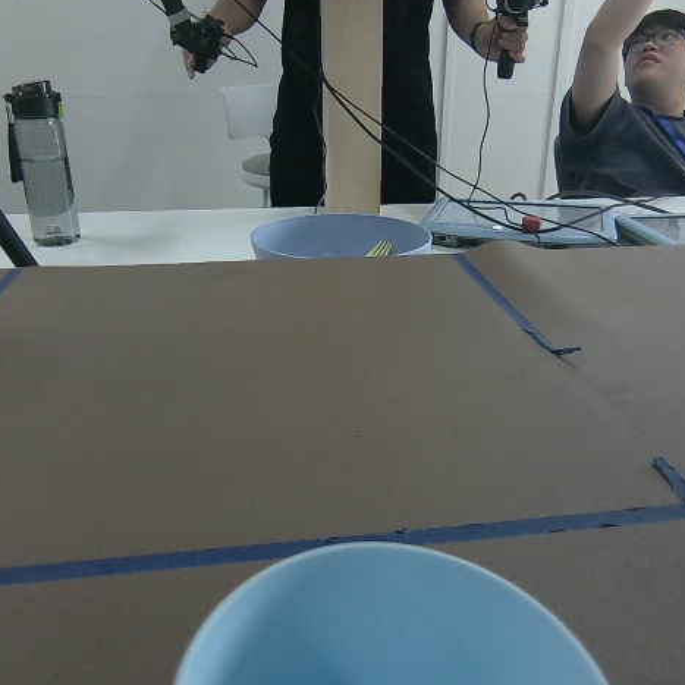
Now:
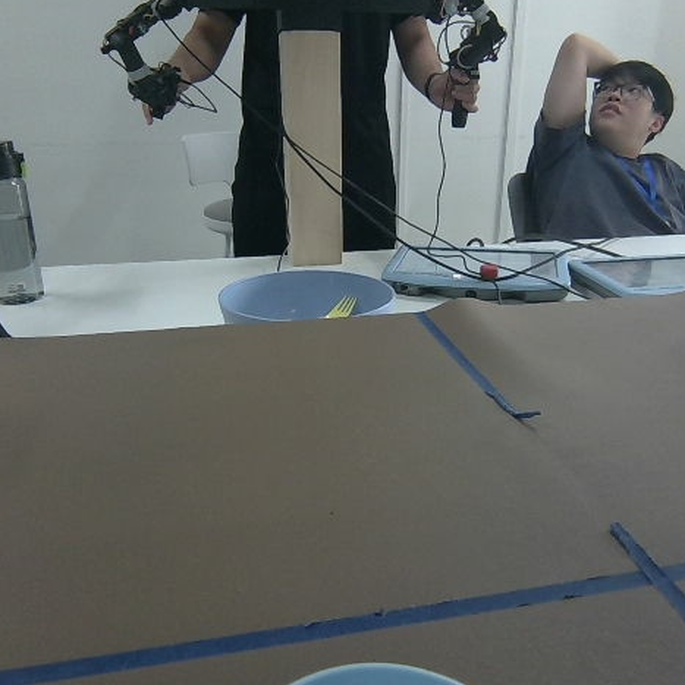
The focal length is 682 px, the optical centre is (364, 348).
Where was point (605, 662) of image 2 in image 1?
[643, 590]
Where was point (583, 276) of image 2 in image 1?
[629, 231]
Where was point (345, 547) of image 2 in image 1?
[369, 468]
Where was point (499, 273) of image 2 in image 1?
[542, 225]
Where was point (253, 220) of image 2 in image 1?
[290, 173]
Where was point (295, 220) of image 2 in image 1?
[332, 170]
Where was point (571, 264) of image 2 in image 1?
[617, 219]
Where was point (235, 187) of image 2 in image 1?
[273, 138]
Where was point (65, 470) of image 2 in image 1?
[87, 386]
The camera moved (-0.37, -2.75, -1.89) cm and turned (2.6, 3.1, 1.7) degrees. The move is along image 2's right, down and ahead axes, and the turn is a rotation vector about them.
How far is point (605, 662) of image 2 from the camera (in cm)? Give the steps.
Same point in image 1: (643, 590)
Lens distortion: small
Without the rotation = (643, 590) rotated by (-2.6, -3.1, -1.7) degrees = (613, 612)
Disparity in y = 612 - 662 = -50 px
Pixels from centre = 612 - 348 = 264 px
Depth = (focal length * move down - pixels from centre * move ahead) / disparity = (682 * (-2.75) - 264 * (-1.89)) / (-50) = (-1875.5 - (-498.96)) / (-50) = -1376.54 / (-50) = 27.5 cm
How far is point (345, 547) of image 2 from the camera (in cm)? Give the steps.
Same point in image 1: (369, 468)
Lens distortion: small
Without the rotation = (369, 468) rotated by (-2.6, -3.1, -1.7) degrees = (336, 501)
Disparity in y = 501 - 547 = -46 px
Pixels from centre = 501 - 348 = 153 px
Depth = (focal length * move down - pixels from centre * move ahead) / disparity = (682 * (-2.75) - 153 * (-1.89)) / (-46) = (-1875.5 - (-289.17)) / (-46) = -1586.33 / (-46) = 34.5 cm
